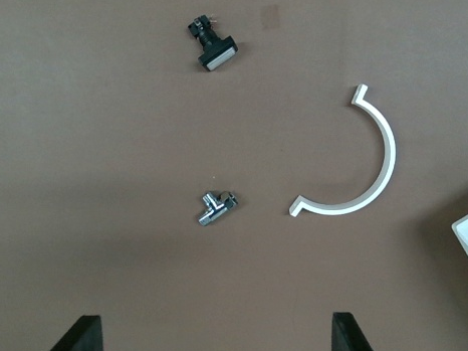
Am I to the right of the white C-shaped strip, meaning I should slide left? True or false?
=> false
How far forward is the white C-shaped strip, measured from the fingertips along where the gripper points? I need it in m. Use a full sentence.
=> The forward offset of the white C-shaped strip from the gripper's fingertips along the gripper's pointing direction is 0.359 m.
